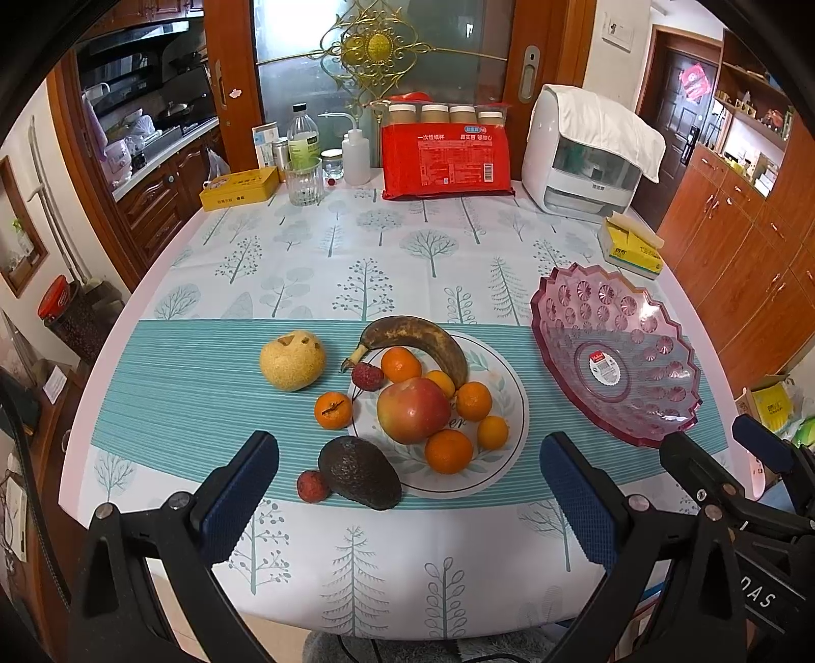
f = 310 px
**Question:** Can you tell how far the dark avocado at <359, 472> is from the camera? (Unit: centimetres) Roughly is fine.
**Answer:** Somewhere near 25 centimetres.

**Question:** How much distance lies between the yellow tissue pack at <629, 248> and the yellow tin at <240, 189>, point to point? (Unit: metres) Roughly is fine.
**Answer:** Approximately 0.83 metres.

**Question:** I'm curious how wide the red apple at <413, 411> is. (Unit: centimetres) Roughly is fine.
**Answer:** Maybe 7 centimetres.

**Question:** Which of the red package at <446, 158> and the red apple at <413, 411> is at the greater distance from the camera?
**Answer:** Looks like the red package.

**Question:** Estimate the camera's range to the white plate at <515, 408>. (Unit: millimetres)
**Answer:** Around 338 millimetres.

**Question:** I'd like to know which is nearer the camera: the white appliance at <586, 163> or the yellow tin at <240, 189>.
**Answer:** The closer one is the white appliance.

